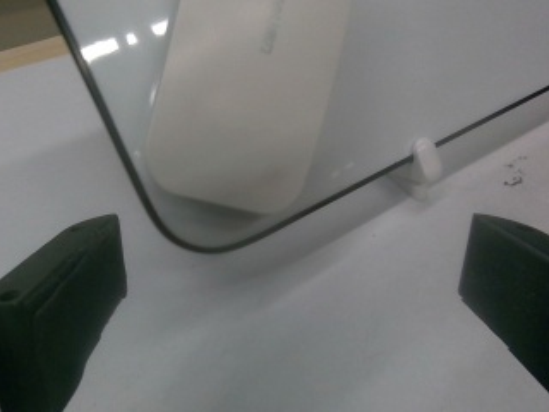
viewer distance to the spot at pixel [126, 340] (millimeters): 165
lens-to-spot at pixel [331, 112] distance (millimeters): 174
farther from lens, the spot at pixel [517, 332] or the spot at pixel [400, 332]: spot at pixel [400, 332]
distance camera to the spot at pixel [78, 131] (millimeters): 255
